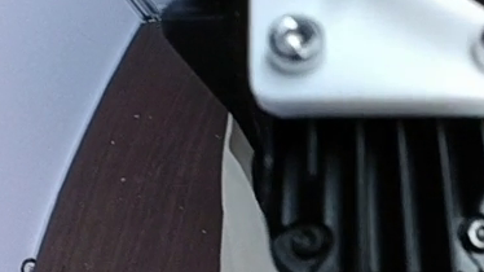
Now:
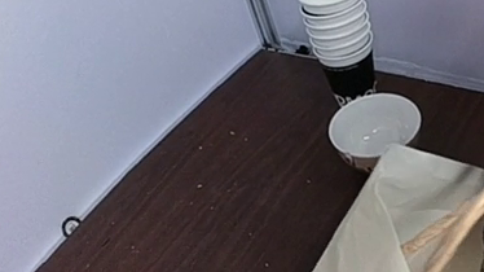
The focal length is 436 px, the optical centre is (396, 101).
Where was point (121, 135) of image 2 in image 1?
[38, 161]
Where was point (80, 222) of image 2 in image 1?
[35, 260]
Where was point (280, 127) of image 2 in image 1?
[177, 93]
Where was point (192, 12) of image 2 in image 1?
[62, 14]
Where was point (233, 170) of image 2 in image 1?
[147, 151]
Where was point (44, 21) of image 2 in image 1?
out of view
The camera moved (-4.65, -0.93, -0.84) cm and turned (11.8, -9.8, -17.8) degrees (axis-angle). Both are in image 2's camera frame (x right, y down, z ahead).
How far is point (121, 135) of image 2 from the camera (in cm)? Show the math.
Match in image 1: (38, 161)
Lens distortion: too large to triangulate
Estimated depth ≈ 64.2 cm
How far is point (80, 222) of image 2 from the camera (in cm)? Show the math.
Match in image 1: (35, 260)
Lens distortion: too large to triangulate
Estimated depth ≈ 56.9 cm
